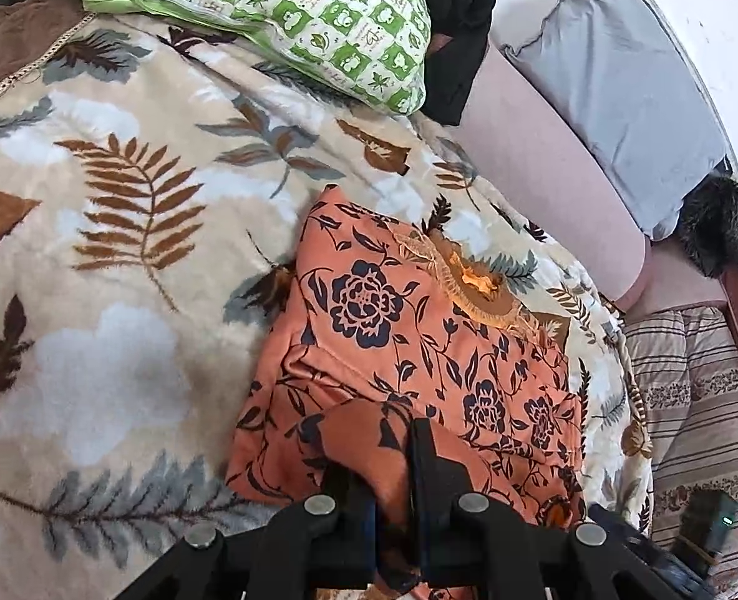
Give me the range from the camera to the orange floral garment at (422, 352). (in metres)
0.353 metres

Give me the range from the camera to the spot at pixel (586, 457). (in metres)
0.502 metres

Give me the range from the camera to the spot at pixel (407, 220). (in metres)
0.468 metres

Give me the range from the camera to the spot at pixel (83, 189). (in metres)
0.230 metres

